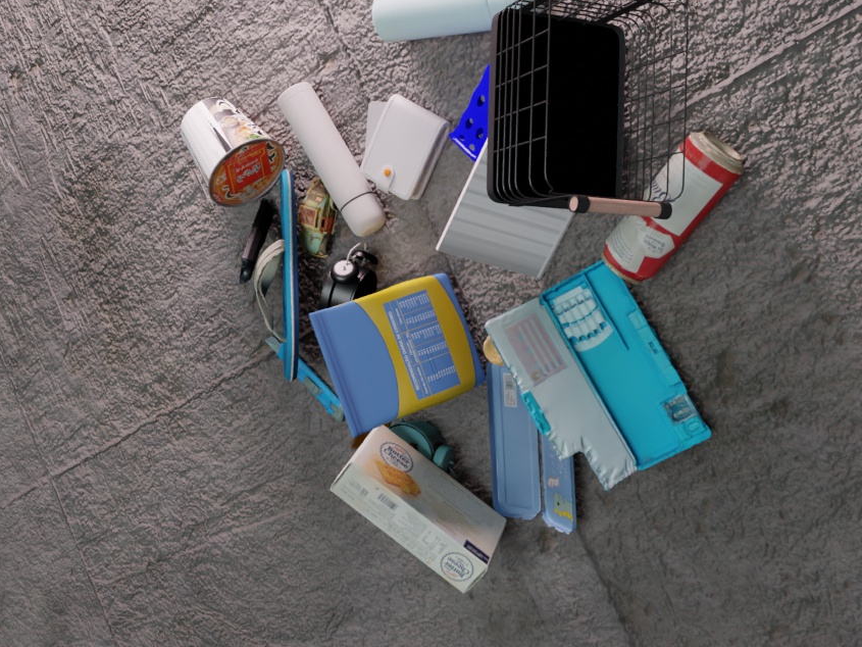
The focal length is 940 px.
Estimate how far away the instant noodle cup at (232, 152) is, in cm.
133.5
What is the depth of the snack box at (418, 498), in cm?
116.8
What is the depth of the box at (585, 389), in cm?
105.2
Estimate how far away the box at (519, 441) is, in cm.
115.7
